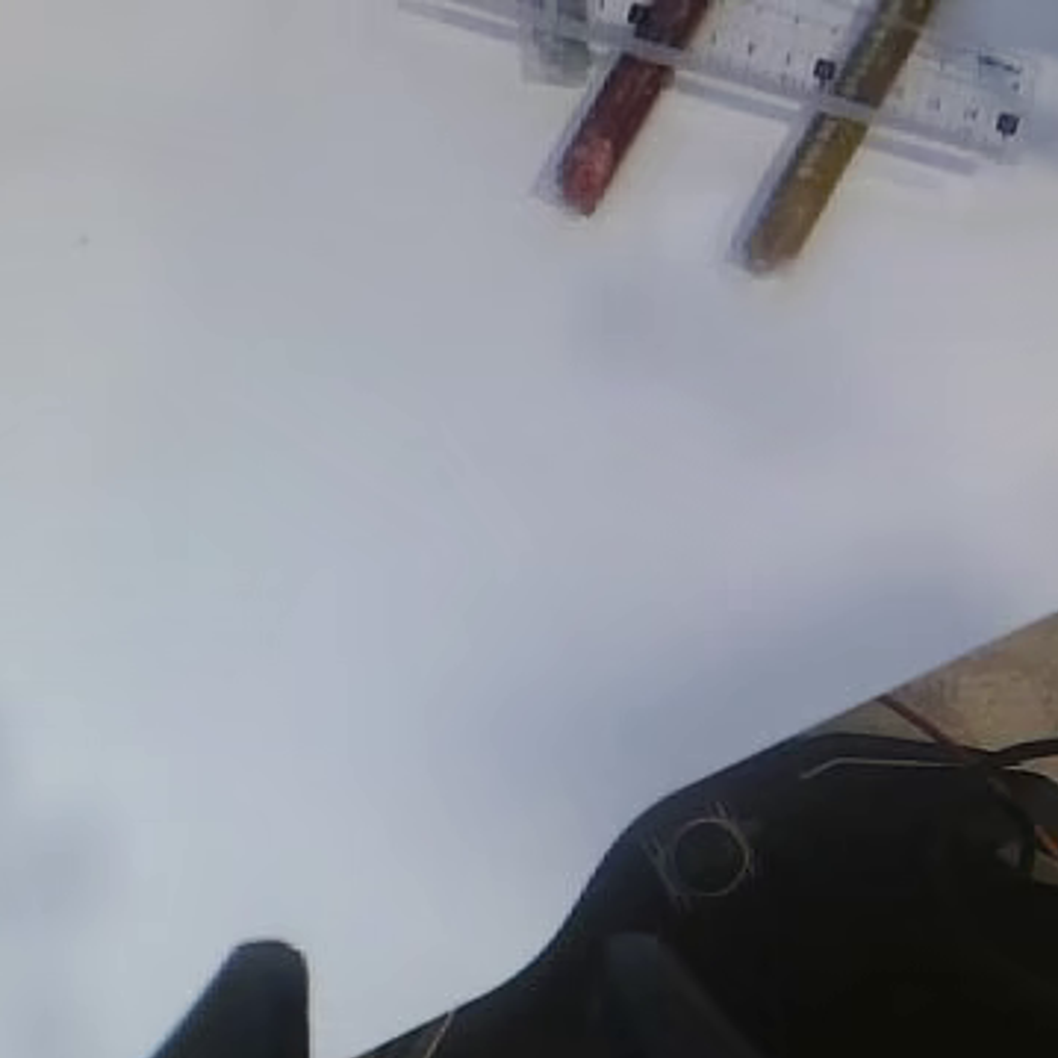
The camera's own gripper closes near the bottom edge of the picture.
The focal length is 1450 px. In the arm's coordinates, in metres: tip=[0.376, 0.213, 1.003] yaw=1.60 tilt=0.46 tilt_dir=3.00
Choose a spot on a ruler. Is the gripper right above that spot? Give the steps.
Ruler: at (962, 95)
Going straight down, the gripper lands at: (357, 871)
Error right in the picture ≈ 0.157 m
Error up in the picture ≈ 0.204 m
Picture right, in the arm's axes = (cos(yaw), sin(yaw)) = (cos(1.60), sin(1.60)) = (-0.029, 1.000)
Picture up, in the arm's axes = (-sin(yaw), cos(yaw)) = (-1.000, -0.029)
Move = error right × picture right + error up × picture up = 0.157 × (-0.029, 1.000) + 0.204 × (-1.000, -0.029) = (-0.209, 0.151) m
Target = tip + move = (0.376, 0.213) + (-0.209, 0.151) = (0.167, 0.364) m
Length of the move = √((-0.209)² + 0.151²) = 0.258 m
Lined up (within 0.02 m)? 0.258 ≥ 0.02, so no
